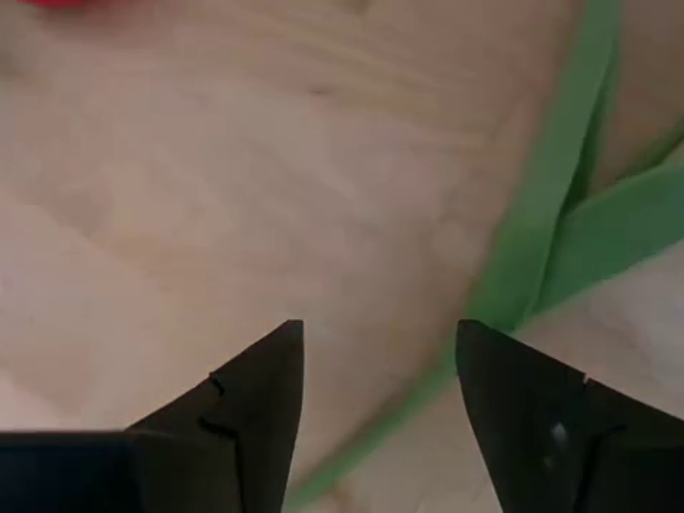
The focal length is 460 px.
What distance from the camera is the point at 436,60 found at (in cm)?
12.2

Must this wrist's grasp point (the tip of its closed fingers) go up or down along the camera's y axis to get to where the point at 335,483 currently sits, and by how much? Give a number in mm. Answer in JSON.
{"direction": "down", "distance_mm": 42}

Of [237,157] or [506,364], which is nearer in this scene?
[506,364]

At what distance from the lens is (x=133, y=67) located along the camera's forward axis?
0.136m

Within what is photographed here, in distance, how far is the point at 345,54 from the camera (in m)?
0.125

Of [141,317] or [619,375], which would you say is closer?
[619,375]

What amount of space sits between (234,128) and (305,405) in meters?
0.079

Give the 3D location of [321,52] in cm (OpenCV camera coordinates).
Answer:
(-0.6, -5.6, 12.5)

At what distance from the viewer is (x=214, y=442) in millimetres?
53

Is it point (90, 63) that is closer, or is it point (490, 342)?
point (490, 342)

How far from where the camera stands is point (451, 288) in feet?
0.395

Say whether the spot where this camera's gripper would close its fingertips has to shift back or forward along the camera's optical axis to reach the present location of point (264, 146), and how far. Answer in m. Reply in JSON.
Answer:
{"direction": "forward", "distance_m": 0.020}

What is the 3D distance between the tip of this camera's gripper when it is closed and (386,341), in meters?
0.014

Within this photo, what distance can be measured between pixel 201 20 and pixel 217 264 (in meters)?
0.072

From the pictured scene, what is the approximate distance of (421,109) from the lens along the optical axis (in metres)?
0.123

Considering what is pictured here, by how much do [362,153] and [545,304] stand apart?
61mm

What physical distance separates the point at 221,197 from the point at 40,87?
7.0 cm

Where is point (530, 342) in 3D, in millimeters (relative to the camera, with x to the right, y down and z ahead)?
(48, 22, 118)

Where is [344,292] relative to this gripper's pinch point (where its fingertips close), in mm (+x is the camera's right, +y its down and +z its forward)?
(-8, -10, 16)

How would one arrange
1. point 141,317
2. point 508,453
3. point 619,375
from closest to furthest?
point 508,453, point 619,375, point 141,317

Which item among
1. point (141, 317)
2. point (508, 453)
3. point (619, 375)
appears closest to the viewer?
point (508, 453)

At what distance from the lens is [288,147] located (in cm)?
12.8

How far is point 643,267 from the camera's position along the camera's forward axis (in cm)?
11.5

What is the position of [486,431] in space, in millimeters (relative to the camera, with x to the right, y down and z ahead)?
(28, 34, 89)

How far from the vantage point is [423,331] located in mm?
121

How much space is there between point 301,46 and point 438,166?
5.0cm

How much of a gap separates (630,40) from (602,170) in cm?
3.3
